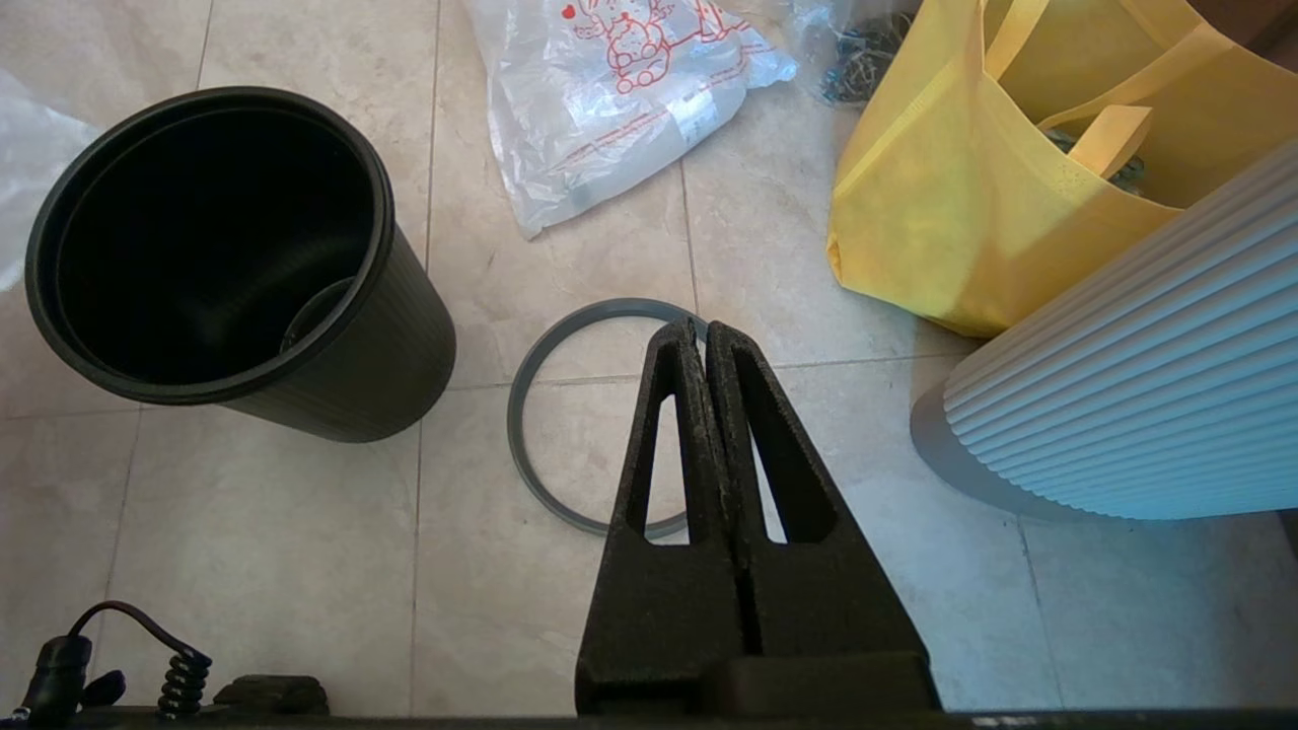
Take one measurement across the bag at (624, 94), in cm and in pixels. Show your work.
Real span ≈ 34.9 cm
Edge pixels: (490, 120), (793, 62)
Apparent span = √((793 - 490)² + (120 - 62)²) = 309 px
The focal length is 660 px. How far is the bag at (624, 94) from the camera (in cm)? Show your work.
Depth = focal length × real span / apparent span = 660 × 34.9 / 309 = 74.5 cm
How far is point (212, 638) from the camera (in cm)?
62.2
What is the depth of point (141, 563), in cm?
64.6
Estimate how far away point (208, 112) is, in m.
0.503
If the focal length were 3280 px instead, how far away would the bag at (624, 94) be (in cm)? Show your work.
Depth = focal length × real span / apparent span = 3280 × 34.9 / 309 = 370.5 cm
